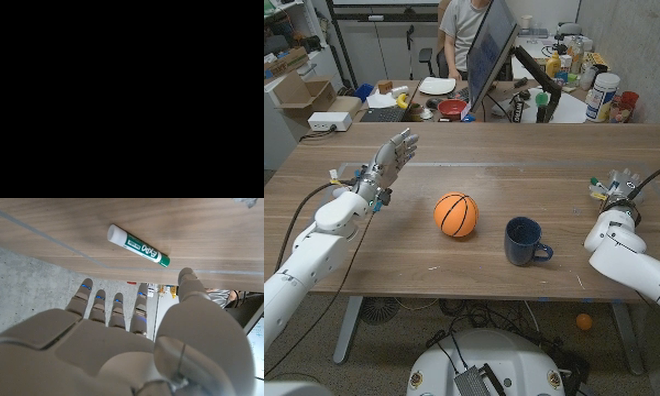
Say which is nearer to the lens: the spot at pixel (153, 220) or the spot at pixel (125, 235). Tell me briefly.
The spot at pixel (153, 220) is in front.
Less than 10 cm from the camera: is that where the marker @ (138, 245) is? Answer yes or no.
no
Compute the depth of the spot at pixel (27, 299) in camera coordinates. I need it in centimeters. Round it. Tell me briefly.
Close to 41 cm.
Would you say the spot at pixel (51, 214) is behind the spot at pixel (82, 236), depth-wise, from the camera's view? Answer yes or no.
no
